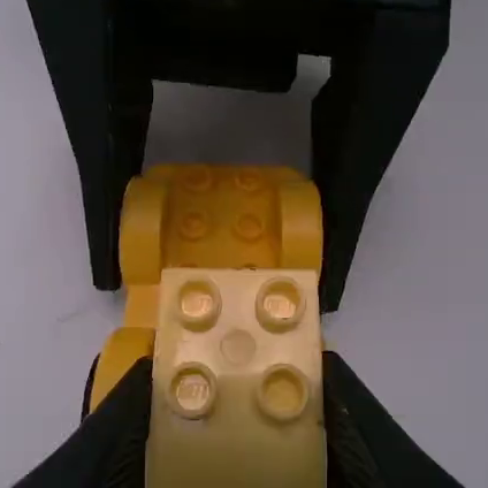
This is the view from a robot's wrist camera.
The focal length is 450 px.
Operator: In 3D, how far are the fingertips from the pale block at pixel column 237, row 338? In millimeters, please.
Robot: Around 14 millimeters, I'd say.
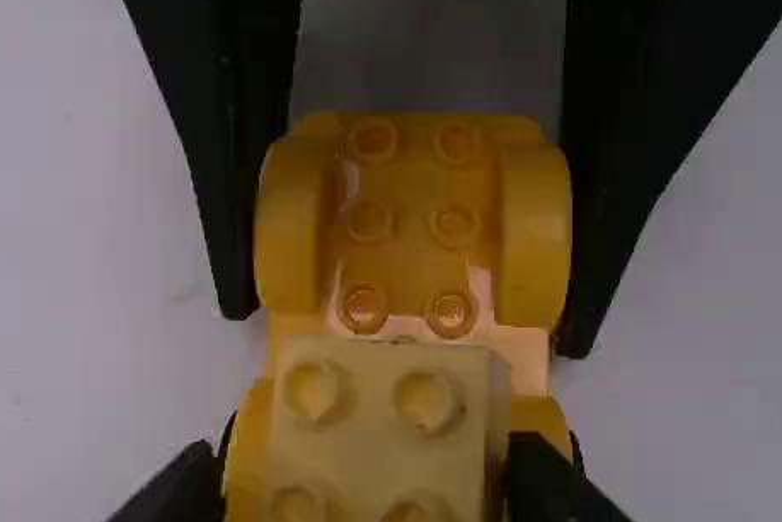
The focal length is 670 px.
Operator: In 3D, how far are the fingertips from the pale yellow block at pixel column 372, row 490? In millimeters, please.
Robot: Around 13 millimeters, I'd say.
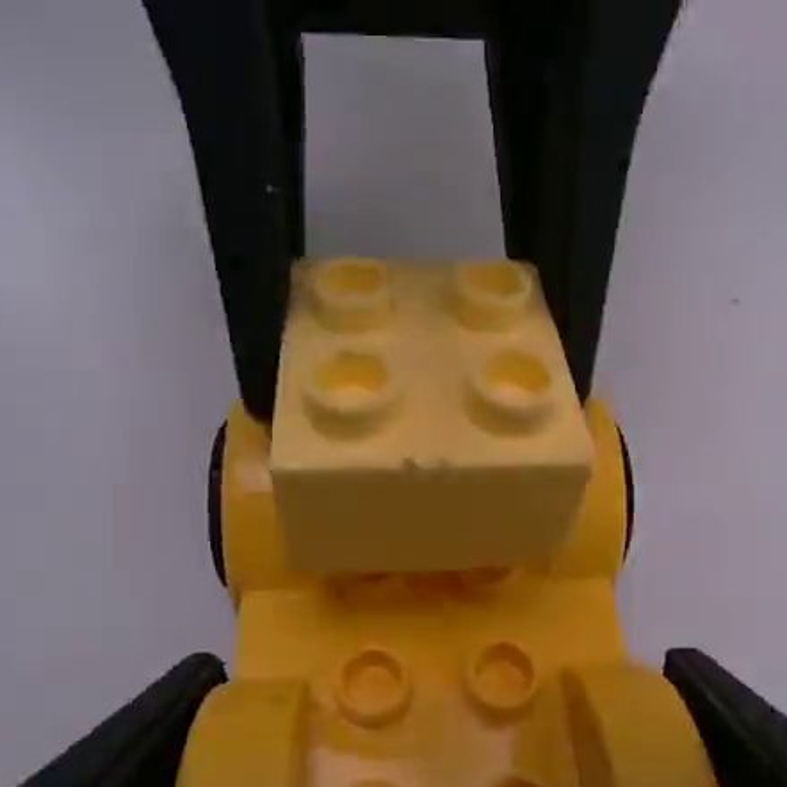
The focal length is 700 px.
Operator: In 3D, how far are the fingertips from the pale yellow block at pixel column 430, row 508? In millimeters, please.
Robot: Around 36 millimeters, I'd say.
